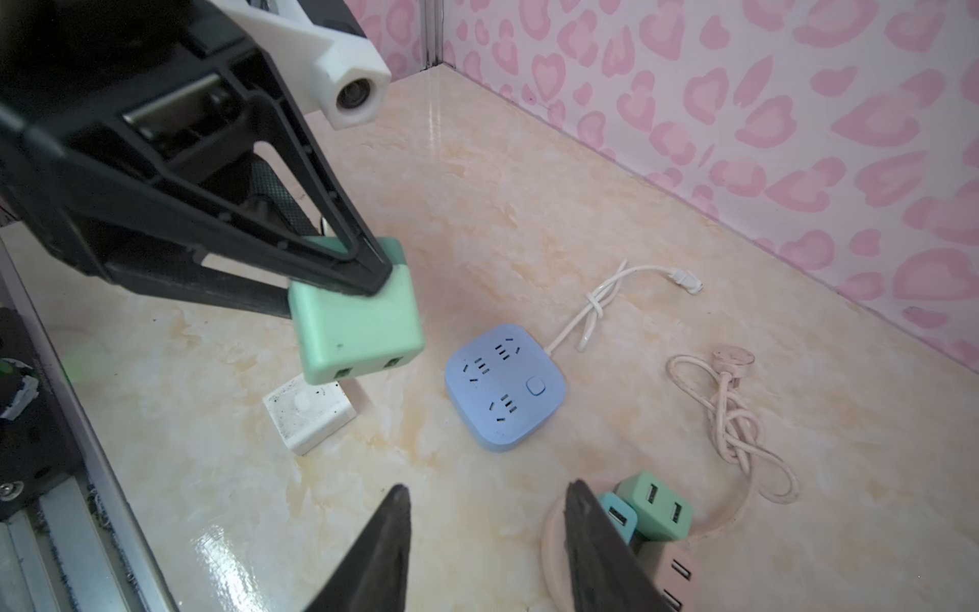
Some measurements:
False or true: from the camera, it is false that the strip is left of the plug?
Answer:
True
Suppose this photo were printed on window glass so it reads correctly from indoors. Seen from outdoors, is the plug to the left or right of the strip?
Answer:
Right
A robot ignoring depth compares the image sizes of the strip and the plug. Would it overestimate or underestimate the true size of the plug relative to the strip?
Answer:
Overestimate
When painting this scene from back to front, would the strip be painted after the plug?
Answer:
No
